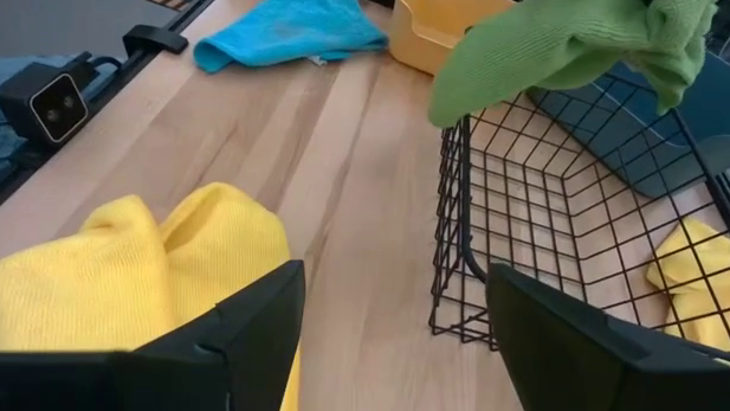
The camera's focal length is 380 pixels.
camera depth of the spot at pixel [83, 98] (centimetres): 34
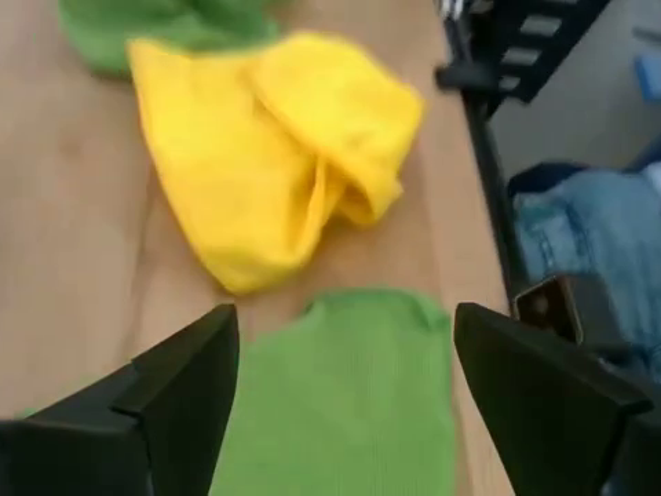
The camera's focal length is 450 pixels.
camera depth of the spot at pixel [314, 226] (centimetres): 27
